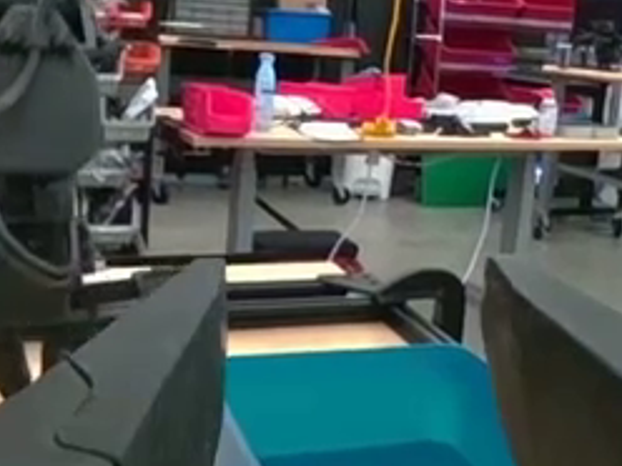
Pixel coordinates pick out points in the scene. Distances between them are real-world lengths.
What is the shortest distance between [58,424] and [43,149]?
0.306m

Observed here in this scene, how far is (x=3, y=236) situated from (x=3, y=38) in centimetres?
8.8

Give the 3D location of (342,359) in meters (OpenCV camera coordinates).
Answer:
(0.020, 0.081, 0.539)

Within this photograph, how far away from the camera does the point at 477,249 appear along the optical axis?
390.8 centimetres

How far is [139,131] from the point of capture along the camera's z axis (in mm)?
2218

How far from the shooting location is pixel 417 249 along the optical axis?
3844 mm

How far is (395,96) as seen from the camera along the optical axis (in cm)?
277.7

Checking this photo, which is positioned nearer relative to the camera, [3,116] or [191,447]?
[191,447]

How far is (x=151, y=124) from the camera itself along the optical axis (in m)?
2.235

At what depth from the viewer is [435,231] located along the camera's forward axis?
4.169 meters

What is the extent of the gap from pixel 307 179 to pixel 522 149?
246.9 cm

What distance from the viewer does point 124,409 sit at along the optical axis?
0.216 feet

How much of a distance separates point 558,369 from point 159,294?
0.043m

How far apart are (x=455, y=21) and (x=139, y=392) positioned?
4613 millimetres

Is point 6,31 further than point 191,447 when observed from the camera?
Yes

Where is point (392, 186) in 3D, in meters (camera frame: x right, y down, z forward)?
(0.489, -0.290, 4.950)

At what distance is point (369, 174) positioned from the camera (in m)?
4.822

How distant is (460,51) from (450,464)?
411.6 cm

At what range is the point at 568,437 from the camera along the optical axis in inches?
3.31

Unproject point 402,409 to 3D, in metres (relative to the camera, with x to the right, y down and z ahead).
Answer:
(0.060, 0.117, 0.560)
